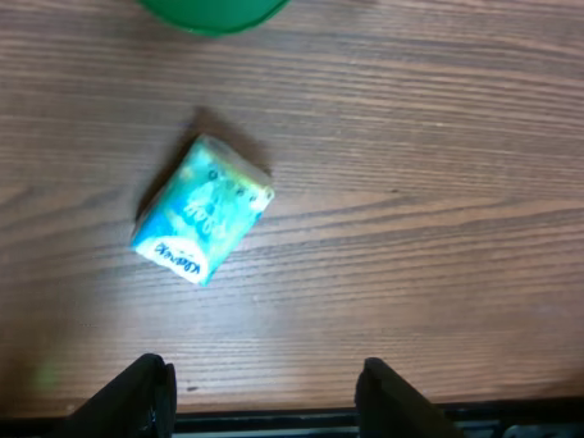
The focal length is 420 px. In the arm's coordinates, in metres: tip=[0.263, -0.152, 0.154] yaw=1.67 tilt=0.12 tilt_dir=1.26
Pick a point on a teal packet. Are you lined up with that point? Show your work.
Teal packet: pixel (214, 197)
Going straight down, the gripper lands at: (229, 167)
Gap right in the picture ≈ -0.009 m
Gap up in the picture ≈ -0.016 m
Picture right, in the arm's axes = (cos(yaw), sin(yaw)) = (cos(1.67), sin(1.67)) = (-0.099, 0.995)
Picture up, in the arm's axes = (-sin(yaw), cos(yaw)) = (-0.995, -0.099)
Move = gap right * picture right + gap up * picture up = -0.009 * (-0.099, 0.995) + (-0.016) * (-0.995, -0.099) = (0.017, -0.007) m
Goal = tip + move = (0.263, -0.152) + (0.017, -0.007) = (0.280, -0.159) m
Distance to move = sqrt(0.017^2 + (-0.007)^2) = 0.018 m
Lined up (within 0.02 m)? 0.018 < 0.02, so yes
